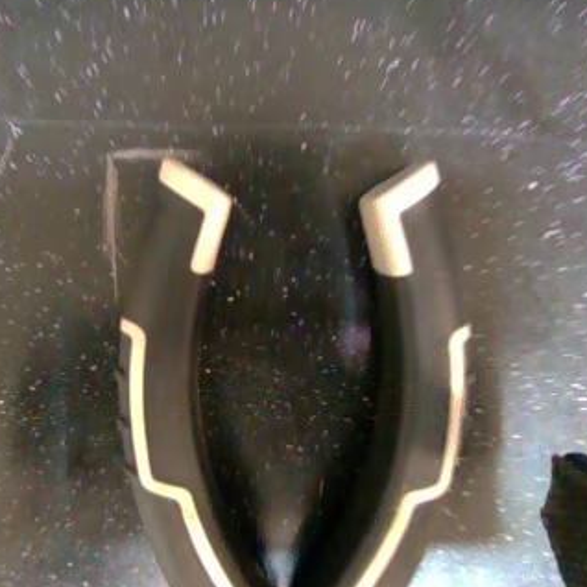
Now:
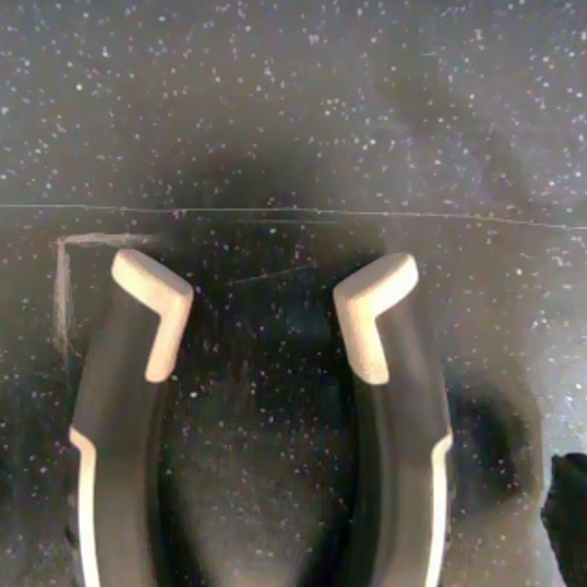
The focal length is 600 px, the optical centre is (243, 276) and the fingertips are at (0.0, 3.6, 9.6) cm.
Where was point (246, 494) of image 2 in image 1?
[278, 392]
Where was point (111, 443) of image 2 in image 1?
[159, 331]
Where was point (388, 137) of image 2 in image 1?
[410, 58]
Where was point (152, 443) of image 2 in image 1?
[195, 336]
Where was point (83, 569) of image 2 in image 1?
[134, 445]
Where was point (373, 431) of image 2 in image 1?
[395, 323]
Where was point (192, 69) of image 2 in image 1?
out of view
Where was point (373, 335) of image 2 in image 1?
[397, 230]
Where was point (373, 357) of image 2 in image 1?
[396, 251]
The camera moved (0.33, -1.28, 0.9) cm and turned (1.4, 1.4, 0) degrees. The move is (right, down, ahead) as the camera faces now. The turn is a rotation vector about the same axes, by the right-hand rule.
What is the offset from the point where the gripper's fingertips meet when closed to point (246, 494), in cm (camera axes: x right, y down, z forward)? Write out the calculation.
Match in image 1: (278, 392)
Lens distortion: small
Corrected for the turn = (278, 392) rotated by (-1.4, -1.4, 0) degrees = (263, 407)
Disparity in y = 407 - 494 = -87 px
Pixels from centre = 407 - 276 = 131 px
Depth = (focal length · move down - pixels from centre · move ahead) / disparity = (600 · (-1.28) - 131 · 0.9) / (-87) = (-768 - 117.9) / (-87) = -885.9 / (-87) = 10.2 cm
Right of the camera = (x - centre x) · depth / focal length = (246 - 243) · 10.2 / 600 = 0.1 cm
Down from the camera = (y - centre y) · depth / focal length = (494 - 276) · 10.2 / 600 = 3.7 cm
Offset = (right, down, depth) - fingertips = (0.1, 3.7, 10.2) - (0.0, 3.6, 9.6) = (0.1, 0.1, 0.6) cm
Between the fingers? yes
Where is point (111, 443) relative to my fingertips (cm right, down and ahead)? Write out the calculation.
Match in image 1: (159, 331)
Lens distortion: small
Corrected for the turn = (159, 331) rotated by (-1.4, -1.4, 0) degrees = (144, 346)
Disparity in y = 346 - 443 = -97 px
Pixels from centre = 346 - 276 = 70 px
Depth = (focal length · move down - pixels from centre · move ahead) / disparity = (600 · (-1.28) - 70 · 0.9) / (-97) = (-768 - 63) / (-97) = -831 / (-97) = 8.6 cm
Right of the camera = (x - centre x) · depth / focal length = (111 - 243) · 8.6 / 600 = -1.9 cm
Down from the camera = (y - centre y) · depth / focal length = (443 - 276) · 8.6 / 600 = 2.4 cm
Offset = (right, down, depth) - fingertips = (-1.9, 2.4, 8.6) - (0.0, 3.6, 9.6) = (-1.9, -1.2, -1.0) cm
Between the fingers? maybe
